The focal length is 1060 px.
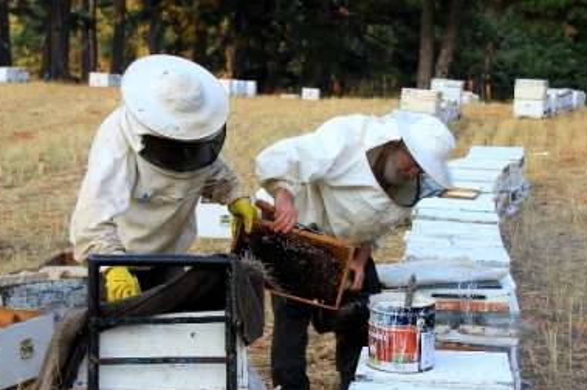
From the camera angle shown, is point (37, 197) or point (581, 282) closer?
point (581, 282)

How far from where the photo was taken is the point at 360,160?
4.84 metres

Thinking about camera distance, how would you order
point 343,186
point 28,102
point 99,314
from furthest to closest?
point 28,102 > point 343,186 > point 99,314

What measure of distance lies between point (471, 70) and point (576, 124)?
26.4m

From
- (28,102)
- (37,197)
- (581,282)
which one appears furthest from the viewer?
(28,102)

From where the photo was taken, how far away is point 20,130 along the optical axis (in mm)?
18134

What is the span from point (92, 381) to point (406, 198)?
189 centimetres

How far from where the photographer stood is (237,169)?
43.6 ft

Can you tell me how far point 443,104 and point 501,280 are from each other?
47.6 ft

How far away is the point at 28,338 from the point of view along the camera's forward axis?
542 centimetres

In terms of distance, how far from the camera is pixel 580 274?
816 cm

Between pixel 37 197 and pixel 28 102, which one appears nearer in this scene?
pixel 37 197

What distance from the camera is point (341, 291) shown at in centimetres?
471

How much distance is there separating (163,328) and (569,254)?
5941 mm

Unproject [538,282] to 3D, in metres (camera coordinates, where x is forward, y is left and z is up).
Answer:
(7.94, -1.83, -0.65)

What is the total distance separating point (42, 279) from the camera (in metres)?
6.00

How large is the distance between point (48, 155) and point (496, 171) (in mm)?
6976

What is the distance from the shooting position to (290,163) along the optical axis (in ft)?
15.5

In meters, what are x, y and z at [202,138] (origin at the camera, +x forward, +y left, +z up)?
(4.14, 0.36, 0.22)

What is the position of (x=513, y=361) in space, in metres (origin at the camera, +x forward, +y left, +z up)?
(5.04, -1.05, -0.79)

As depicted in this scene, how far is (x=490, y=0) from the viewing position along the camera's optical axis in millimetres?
32521

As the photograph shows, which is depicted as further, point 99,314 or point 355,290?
point 355,290

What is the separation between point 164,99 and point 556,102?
800 inches
